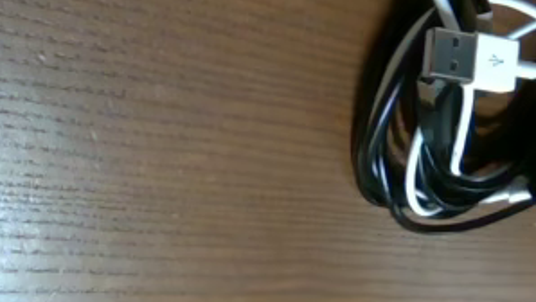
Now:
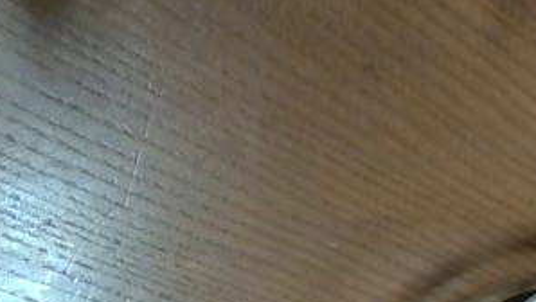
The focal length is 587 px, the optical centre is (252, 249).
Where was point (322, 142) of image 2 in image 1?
out of view
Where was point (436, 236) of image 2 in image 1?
[171, 55]
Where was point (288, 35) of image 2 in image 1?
out of view
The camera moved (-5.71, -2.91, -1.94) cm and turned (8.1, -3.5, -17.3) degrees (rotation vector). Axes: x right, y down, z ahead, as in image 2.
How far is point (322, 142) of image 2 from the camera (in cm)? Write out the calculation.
In image 1: out of view, so can't triangulate
Estimated depth ≈ 15.7 cm
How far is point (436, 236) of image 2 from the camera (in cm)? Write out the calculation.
In image 1: (171, 55)
Lens distortion: small
Without the rotation = (171, 55) rotated by (-8.1, 3.5, 17.3) degrees = (256, 134)
Shift in x = 256 − 436 = -180 px
Pixels from centre = 256 − 252 = 4 px
Depth = (focal length × move right − pixels from centre × move ahead) / shift = (587 × (-5.71) − 4 × (-1.94)) / (-180) = (-3351.77 − (-7.76)) / (-180) = -3344.01 / (-180) = 18.6 cm
